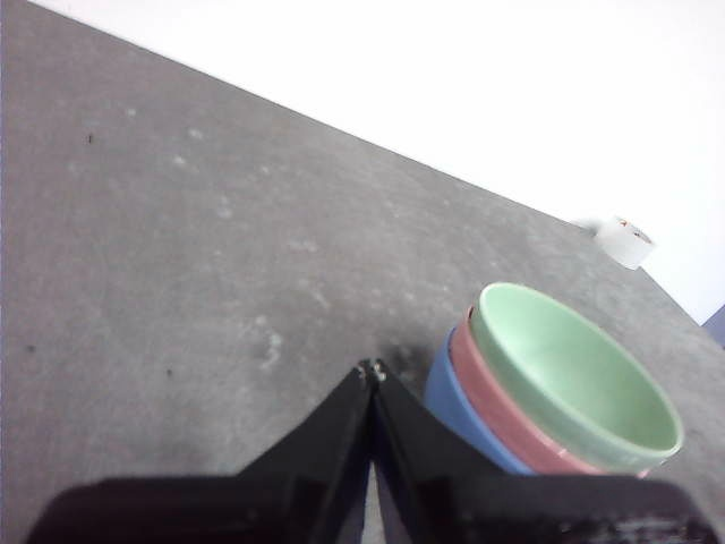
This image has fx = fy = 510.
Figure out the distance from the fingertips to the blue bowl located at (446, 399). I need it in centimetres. 19.9 centimetres
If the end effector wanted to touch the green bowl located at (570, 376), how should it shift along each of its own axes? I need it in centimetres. 15.7 centimetres right; 14.7 centimetres down; 23.7 centimetres forward
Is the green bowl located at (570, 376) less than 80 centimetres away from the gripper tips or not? Yes
